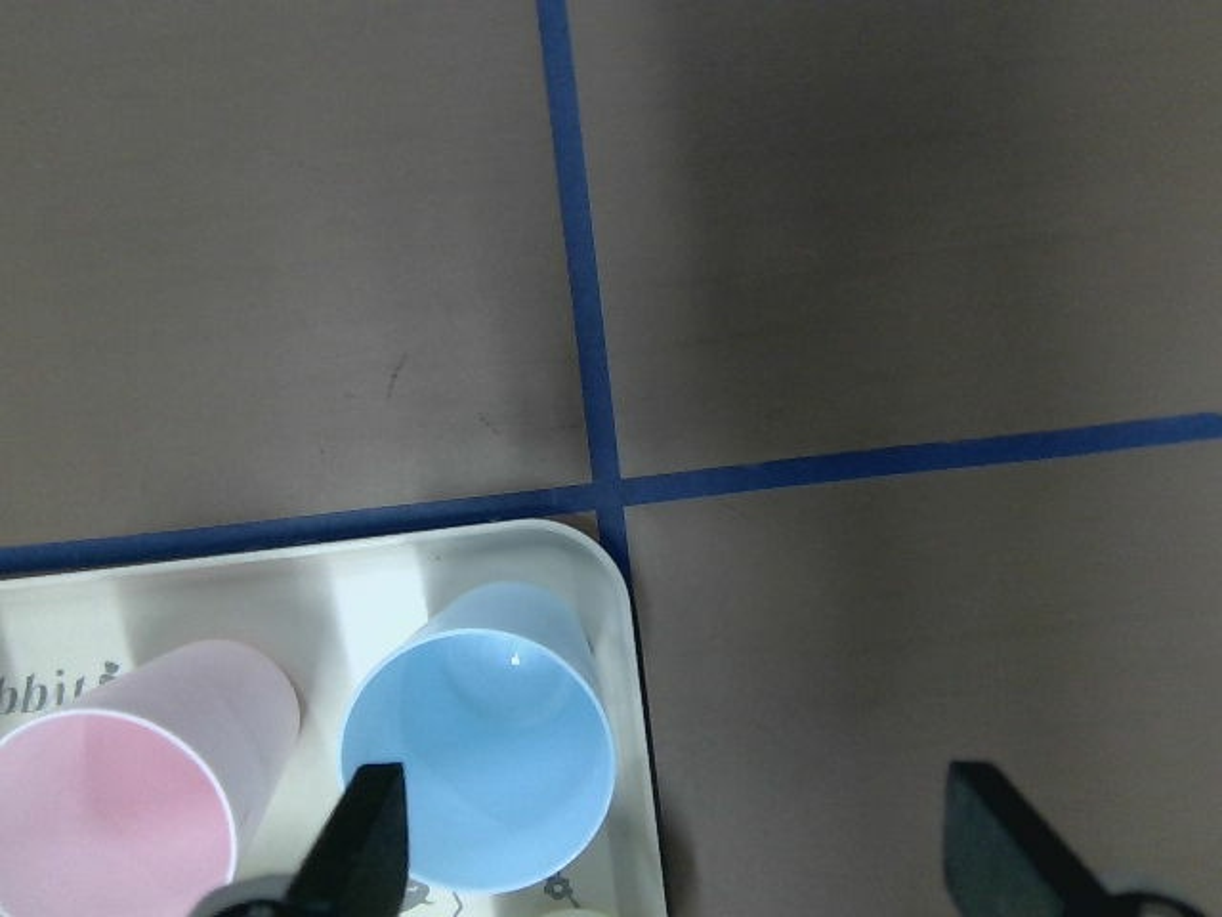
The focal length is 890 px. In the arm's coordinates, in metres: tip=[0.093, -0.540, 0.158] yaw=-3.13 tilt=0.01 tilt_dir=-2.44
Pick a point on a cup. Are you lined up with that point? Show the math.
Cup: pixel (485, 707)
Going straight down, the gripper lands at: (649, 573)
Error right in the image ≈ -0.062 m
Error up in the image ≈ -0.048 m
Image right, in the arm's axes = (cos(yaw), sin(yaw)) = (cos(-3.13), sin(-3.13)) = (-1.000, -0.012)
Image up, in the arm's axes = (-sin(yaw), cos(yaw)) = (0.012, -1.000)
Move = error right × image right + error up × image up = -0.062 × (-1.000, -0.012) + (-0.048) × (0.012, -1.000) = (0.061, 0.049) m
Goal = tip + move = (0.093, -0.540) + (0.061, 0.049) = (0.154, -0.491) m
Length of the move = √(0.061² + 0.049²) = 0.078 m
Lined up (within 0.02 m)? 0.078 ≥ 0.02, so no
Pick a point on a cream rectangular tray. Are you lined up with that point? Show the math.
Cream rectangular tray: pixel (329, 606)
Going straight down, the gripper lands at: (649, 573)
Error right in the image ≈ -0.116 m
Error up in the image ≈ -0.009 m
Image right, in the arm's axes = (cos(yaw), sin(yaw)) = (cos(-3.13), sin(-3.13)) = (-1.000, -0.012)
Image up, in the arm's axes = (-sin(yaw), cos(yaw)) = (0.012, -1.000)
Move = error right × image right + error up × image up = -0.116 × (-1.000, -0.012) + (-0.009) × (0.012, -1.000) = (0.116, 0.010) m
Goal = tip + move = (0.093, -0.540) + (0.116, 0.010) = (0.209, -0.530) m
Length of the move = √(0.116² + 0.010²) = 0.116 m
Lined up (within 0.02 m)? 0.116 ≥ 0.02, so no
